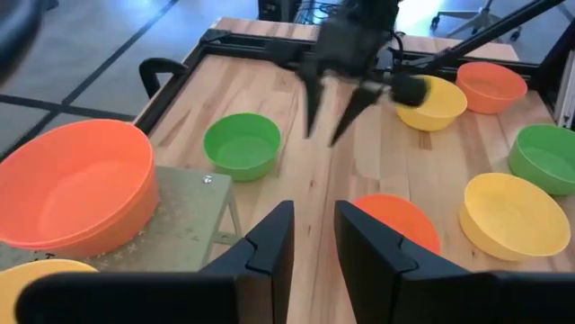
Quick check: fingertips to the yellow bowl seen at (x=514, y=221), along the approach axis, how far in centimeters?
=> around 26.0cm
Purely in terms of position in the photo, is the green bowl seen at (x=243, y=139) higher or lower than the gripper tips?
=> higher
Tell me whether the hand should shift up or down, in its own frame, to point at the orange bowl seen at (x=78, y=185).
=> down
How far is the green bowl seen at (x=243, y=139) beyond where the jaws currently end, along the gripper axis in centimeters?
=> around 39.6cm
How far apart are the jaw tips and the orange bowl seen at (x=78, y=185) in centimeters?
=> around 24.6cm
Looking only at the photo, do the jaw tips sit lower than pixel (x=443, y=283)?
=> no
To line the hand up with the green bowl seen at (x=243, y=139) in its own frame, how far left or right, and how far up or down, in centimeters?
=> left: 9.3cm / down: 7.7cm
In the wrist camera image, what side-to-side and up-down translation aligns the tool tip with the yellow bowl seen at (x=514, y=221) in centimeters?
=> right: 30.6cm / down: 15.9cm
